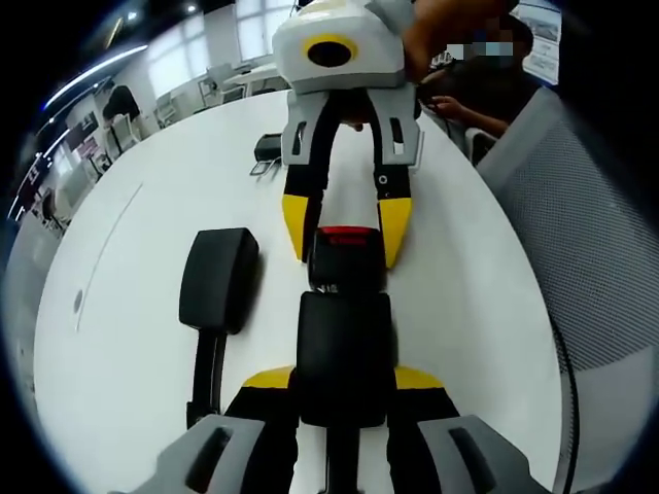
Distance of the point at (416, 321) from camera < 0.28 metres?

yes

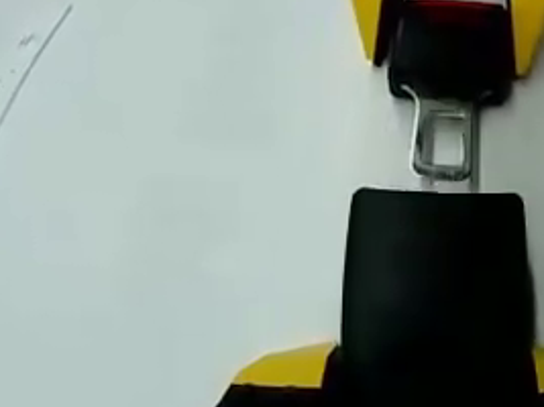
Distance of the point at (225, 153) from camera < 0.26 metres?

yes

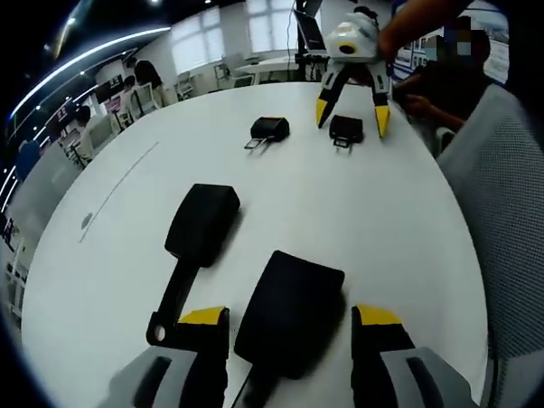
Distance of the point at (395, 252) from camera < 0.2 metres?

yes

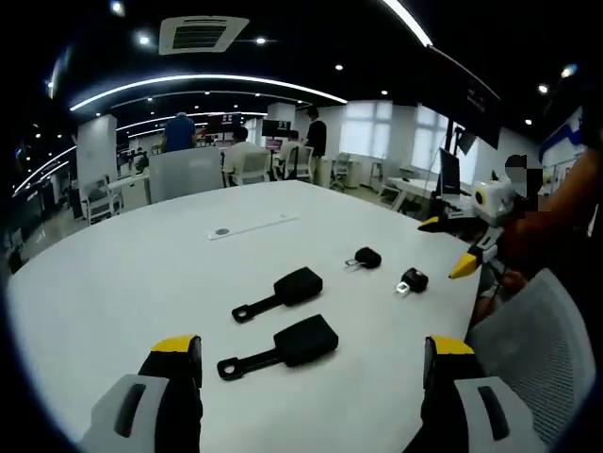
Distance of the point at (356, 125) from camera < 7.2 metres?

yes

